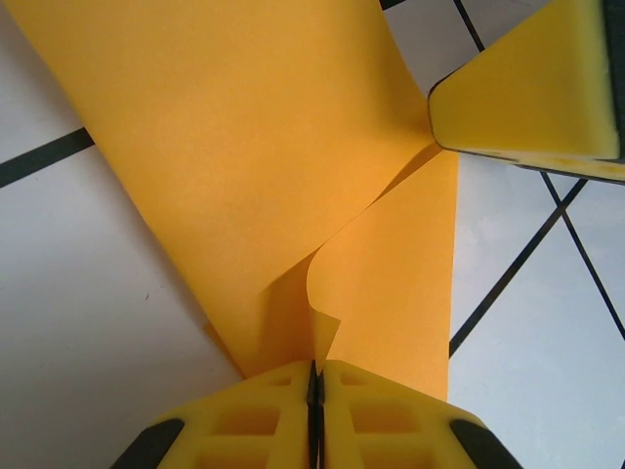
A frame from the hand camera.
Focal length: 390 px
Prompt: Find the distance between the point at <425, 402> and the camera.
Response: about 0.070 m

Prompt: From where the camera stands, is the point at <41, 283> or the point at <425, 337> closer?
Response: the point at <41, 283>

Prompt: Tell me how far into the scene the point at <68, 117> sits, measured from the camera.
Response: about 0.077 m

